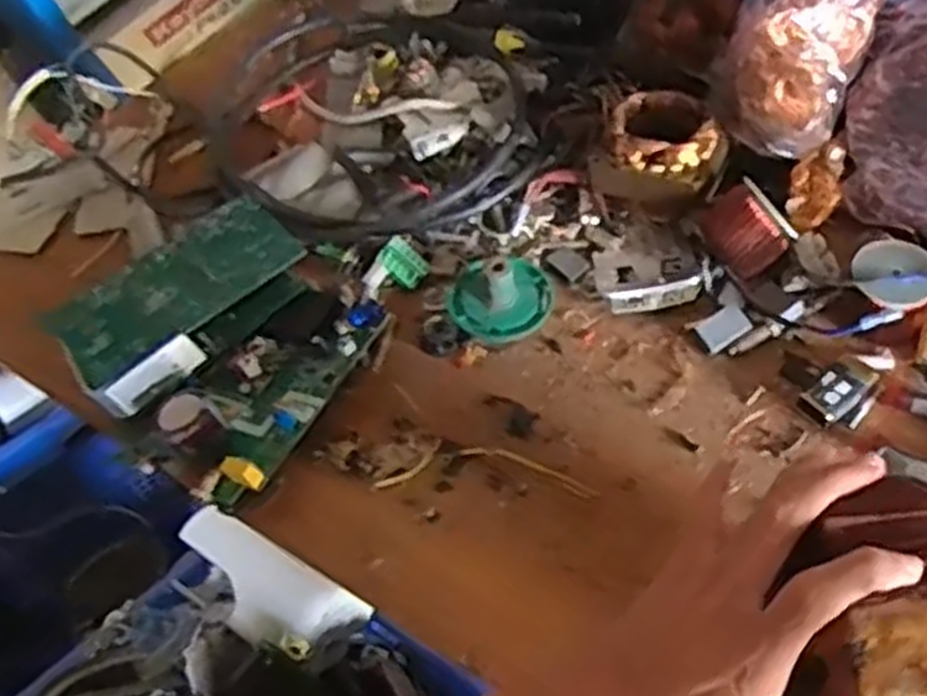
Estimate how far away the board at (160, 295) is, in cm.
59.1
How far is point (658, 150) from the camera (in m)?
0.612
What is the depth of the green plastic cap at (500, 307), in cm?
60.0
